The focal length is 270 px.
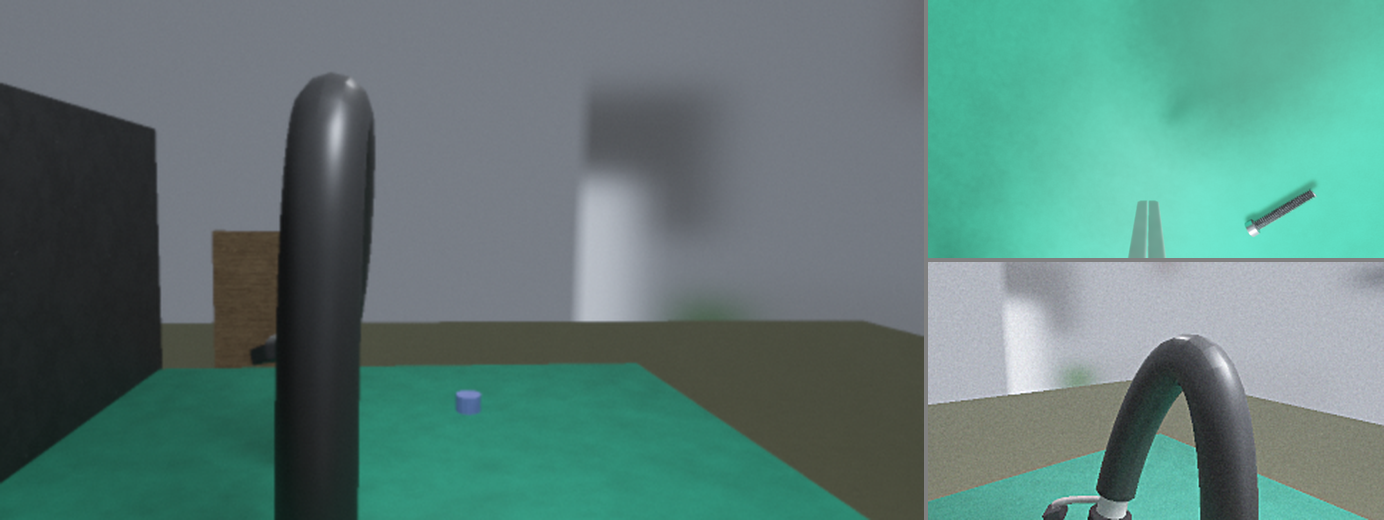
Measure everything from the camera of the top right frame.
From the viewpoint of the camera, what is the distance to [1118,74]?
14.3cm

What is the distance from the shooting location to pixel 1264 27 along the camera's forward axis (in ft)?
0.420

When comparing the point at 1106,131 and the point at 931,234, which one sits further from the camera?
the point at 931,234

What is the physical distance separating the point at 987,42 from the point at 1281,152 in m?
0.168

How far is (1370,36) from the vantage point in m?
0.125

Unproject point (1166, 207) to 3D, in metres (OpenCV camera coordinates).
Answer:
(0.007, 0.050, 0.172)

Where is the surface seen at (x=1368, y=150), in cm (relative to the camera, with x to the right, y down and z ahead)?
(11.4, 1.2, 14.6)

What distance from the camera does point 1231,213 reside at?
169 millimetres

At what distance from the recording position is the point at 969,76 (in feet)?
0.495

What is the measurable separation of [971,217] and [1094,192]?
94mm

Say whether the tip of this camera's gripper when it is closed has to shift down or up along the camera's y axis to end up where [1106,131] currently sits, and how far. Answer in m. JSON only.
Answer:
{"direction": "up", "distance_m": 0.033}

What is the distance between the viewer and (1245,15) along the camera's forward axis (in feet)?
0.416

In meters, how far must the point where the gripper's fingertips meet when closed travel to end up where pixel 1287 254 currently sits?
0.114

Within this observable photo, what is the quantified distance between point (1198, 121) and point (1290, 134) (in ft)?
0.162

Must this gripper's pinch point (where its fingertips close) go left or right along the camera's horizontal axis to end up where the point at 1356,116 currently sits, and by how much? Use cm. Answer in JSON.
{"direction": "right", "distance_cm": 10.6}

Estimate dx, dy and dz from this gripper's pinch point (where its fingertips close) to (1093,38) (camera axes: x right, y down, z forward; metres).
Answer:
(-0.028, -0.079, 0.014)

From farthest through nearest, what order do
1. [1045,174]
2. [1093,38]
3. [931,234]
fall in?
[931,234] → [1045,174] → [1093,38]

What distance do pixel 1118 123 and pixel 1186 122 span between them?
0.038m

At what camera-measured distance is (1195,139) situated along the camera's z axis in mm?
153

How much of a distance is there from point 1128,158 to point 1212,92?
6.1 centimetres

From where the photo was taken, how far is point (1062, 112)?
0.505ft

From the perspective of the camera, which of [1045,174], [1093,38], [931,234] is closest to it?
[1093,38]

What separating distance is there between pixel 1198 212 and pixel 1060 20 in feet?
0.441

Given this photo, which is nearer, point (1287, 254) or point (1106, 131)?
point (1106, 131)

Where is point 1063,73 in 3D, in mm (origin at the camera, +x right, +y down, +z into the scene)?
(-49, -30, 145)

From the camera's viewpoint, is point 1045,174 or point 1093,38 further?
point 1045,174

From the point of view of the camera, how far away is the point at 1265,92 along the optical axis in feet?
0.457
